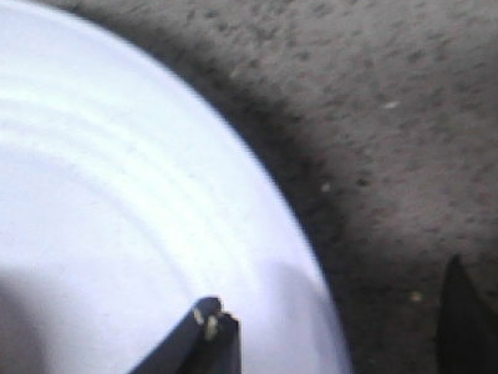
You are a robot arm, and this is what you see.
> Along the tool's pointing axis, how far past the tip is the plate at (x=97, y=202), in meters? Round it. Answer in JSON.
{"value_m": 0.05}
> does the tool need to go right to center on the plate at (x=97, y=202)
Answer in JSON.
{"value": false}
